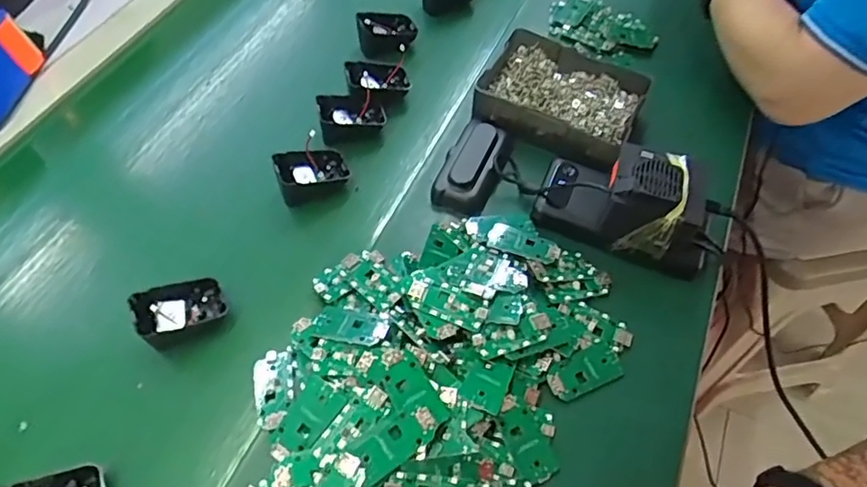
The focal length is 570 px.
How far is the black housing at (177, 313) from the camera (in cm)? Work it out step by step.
Opposite edges: (133, 325), (224, 298)
True span ≈ 7.8 cm
Span in the image = √((224 − 133)² + (325 − 298)²) = 95 px
Distance from the camera = focal length × true span / span in the image = 570 × 7.8 / 95 = 46.8 cm
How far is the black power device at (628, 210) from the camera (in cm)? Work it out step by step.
Opposite edges: (544, 181), (708, 239)
True span ≈ 15.4 cm
Span in the image = √((708 − 544)² + (239 − 181)²) = 174 px
Distance from the camera = focal length × true span / span in the image = 570 × 15.4 / 174 = 50.4 cm
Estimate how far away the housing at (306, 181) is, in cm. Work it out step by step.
Opposite edges: (275, 176), (350, 176)
True span ≈ 7.2 cm
Span in the image = 350 − 275 = 75 px
Distance from the camera = focal length × true span / span in the image = 570 × 7.2 / 75 = 54.7 cm
